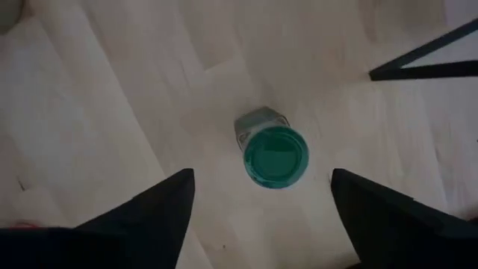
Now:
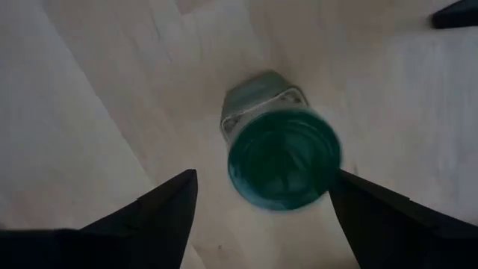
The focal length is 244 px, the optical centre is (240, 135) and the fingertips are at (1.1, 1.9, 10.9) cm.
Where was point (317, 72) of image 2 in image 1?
[296, 107]
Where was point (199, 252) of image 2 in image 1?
[207, 250]
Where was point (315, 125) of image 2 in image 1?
[296, 138]
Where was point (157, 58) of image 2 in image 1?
[184, 96]
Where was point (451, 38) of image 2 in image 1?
[384, 88]
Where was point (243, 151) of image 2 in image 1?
[252, 151]
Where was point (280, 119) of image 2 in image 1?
[275, 132]
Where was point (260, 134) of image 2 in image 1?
[263, 140]
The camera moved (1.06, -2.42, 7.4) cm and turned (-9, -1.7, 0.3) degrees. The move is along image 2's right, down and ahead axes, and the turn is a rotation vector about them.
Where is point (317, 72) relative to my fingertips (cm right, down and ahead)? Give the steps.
Same point in image 1: (296, 107)
Lens distortion: small
With the camera's turn undone = (296, 107) rotated by (9, 1.7, -0.3) degrees = (305, 66)
Shift in x = 305 - 317 = -12 px
Pixels from centre = 305 - 240 = 65 px
Depth = (focal length * move right - pixels from centre * move ahead) / shift = (244 * 1.06 - 65 * 7.4) / (-12) = (258.64 - 481) / (-12) = -222.36 / (-12) = 18.5 cm
Right of the camera = (x - centre x) * depth / focal length = (317 - 240) * 18.5 / 244 = 5.8 cm
Down from the camera = (y - centre y) * depth / focal length = (72 - 135) * 18.5 / 244 = -4.8 cm
Offset = (right, down, depth) - fingertips = (5.8, -4.8, 18.5) - (1.1, 1.9, 10.9) = (4.7, -6.7, 7.6) cm
Would closing now pinch that exact spot? no
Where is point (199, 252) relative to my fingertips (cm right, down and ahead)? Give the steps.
Same point in image 1: (207, 250)
Lens distortion: small
With the camera's turn undone = (207, 250) rotated by (9, 1.7, -0.3) degrees = (217, 206)
Shift in y = 206 - 252 = -46 px
Pixels from centre = 206 - 135 = 71 px
Depth = (focal length * move down - pixels from centre * move ahead) / shift = (244 * (-2.42) - 71 * 7.4) / (-46) = (-590.48 - 525.4) / (-46) = -1115.88 / (-46) = 24.3 cm
Right of the camera = (x - centre x) * depth / focal length = (199 - 240) * 24.3 / 244 = -4.1 cm
Down from the camera = (y - centre y) * depth / focal length = (252 - 135) * 24.3 / 244 = 11.7 cm
Offset = (right, down, depth) - fingertips = (-4.1, 11.7, 24.3) - (1.1, 1.9, 10.9) = (-5.2, 9.8, 13.4) cm
Would closing now pinch that exact spot? no
